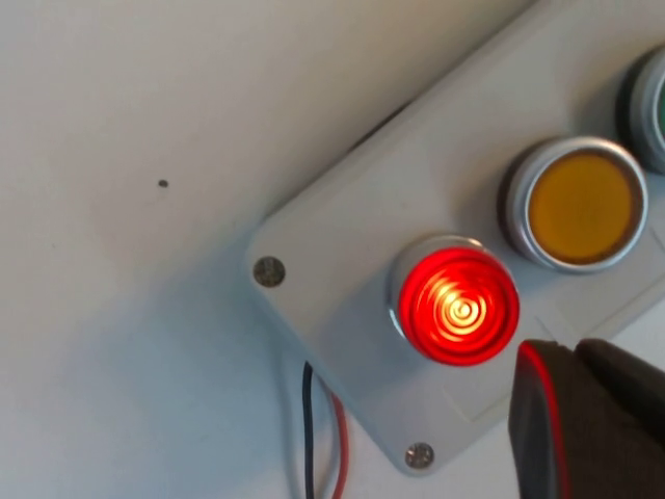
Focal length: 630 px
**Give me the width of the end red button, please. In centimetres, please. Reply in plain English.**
I'd put it at 2.5 centimetres.

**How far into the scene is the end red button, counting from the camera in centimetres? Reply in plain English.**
Maybe 12.9 centimetres.

